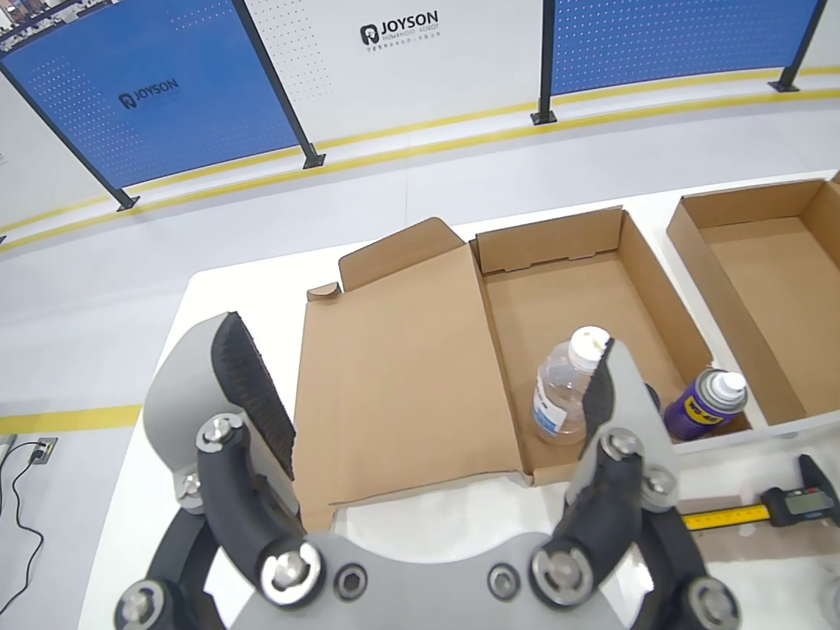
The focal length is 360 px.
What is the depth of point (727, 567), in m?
0.318
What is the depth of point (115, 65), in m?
1.802
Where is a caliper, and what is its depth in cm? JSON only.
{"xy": [766, 509], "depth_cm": 32.9}
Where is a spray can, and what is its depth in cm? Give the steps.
Pixel: (702, 402)
Edges: (688, 385), (725, 425)
Apparent span = √((725 - 688)² + (425 - 385)²) = 54 px
Actual span ≈ 4.7 cm
Depth = focal length · actual span / apparent span = 360 · 4.7 / 54 = 31.3 cm
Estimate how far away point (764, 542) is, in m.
0.322
